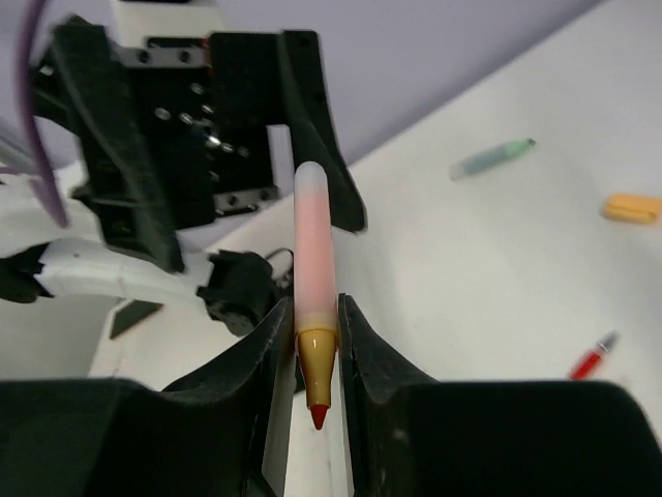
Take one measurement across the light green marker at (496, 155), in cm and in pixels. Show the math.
Actual size ≈ 10.8 cm
Edges: (449, 174), (535, 141)
Size in the image = √((535 − 449)² + (174 − 141)²) = 92 px
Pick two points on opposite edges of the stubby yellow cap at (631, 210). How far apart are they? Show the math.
Actual size ≈ 2.4 cm
Edges: (630, 222), (634, 195)
Size in the image = √((634 − 630)² + (222 − 195)²) = 27 px
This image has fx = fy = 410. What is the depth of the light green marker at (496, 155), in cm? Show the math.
Distance = focal length × actual size / size in the image = 410 × 10.8 / 92 = 48.1 cm
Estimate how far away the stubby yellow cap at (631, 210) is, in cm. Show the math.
Distance = focal length × actual size / size in the image = 410 × 2.4 / 27 = 36.4 cm
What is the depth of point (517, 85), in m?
0.55
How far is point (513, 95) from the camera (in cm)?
54.7
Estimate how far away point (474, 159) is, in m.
0.52
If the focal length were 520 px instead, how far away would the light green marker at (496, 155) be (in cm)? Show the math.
Distance = focal length × actual size / size in the image = 520 × 10.8 / 92 = 61.0 cm
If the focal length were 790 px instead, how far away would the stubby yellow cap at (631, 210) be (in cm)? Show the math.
Distance = focal length × actual size / size in the image = 790 × 2.4 / 27 = 70.2 cm
